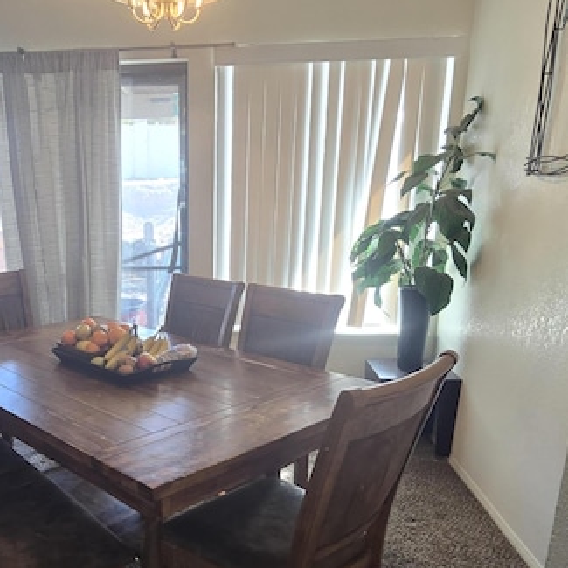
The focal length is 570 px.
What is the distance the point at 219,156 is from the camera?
3529 millimetres

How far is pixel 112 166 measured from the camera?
336 centimetres

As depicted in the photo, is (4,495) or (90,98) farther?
(90,98)

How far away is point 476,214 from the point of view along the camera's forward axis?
3.11 m

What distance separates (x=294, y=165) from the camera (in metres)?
3.56

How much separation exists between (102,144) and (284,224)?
1.16 metres

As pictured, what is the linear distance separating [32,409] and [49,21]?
259 cm

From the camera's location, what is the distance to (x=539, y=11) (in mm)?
2610

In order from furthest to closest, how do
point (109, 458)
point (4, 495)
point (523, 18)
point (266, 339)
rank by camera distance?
1. point (523, 18)
2. point (266, 339)
3. point (4, 495)
4. point (109, 458)

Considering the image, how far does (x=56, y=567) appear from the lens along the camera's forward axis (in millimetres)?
1233

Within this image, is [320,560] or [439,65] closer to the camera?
[320,560]

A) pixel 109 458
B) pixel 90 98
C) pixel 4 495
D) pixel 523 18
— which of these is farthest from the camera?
pixel 90 98

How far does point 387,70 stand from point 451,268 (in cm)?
112

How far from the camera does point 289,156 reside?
355cm

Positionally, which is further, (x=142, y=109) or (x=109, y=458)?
(x=142, y=109)

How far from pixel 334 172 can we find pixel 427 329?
1049mm

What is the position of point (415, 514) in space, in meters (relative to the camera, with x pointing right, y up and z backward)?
(0.56, -1.00, -2.47)

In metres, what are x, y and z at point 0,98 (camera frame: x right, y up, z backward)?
(-1.61, 1.04, -3.24)

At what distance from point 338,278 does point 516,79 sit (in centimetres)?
135

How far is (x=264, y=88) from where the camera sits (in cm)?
348

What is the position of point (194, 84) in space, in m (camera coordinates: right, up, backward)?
(-0.53, 1.08, -3.41)

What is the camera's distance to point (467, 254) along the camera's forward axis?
10.5ft

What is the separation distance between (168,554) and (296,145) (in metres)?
2.61
